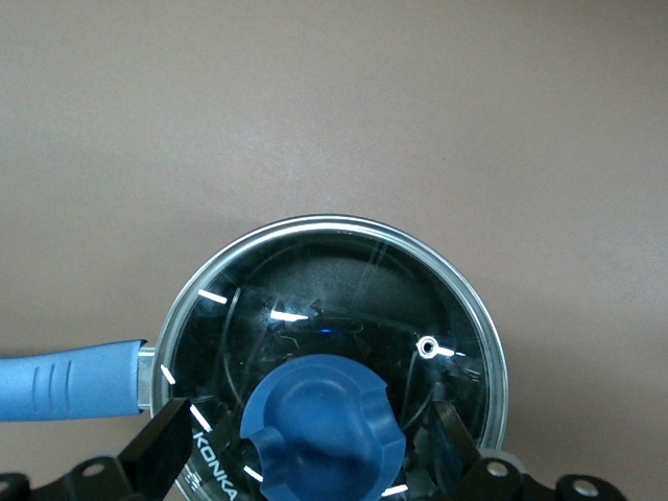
What's the distance from my viewpoint to the point at column 103, row 374? No need to be exact.
20 cm.

Guess how far the point at column 575, row 423 is from the lens. No need to be exact.
28 cm.

Is the separation between the point at column 66, row 239 and the camera under 60 cm? Answer yes or no.
Yes.

What's the as-the-crow-flies distance from the point at column 66, row 239 to the point at column 629, row 299? No need to be exact.
39 cm.

How far into the scene is the point at column 15, row 342, counting from the camera? No need to be exact.
28 cm.

Depth to the point at column 176, row 57, please. No need to be exact.
27 cm.

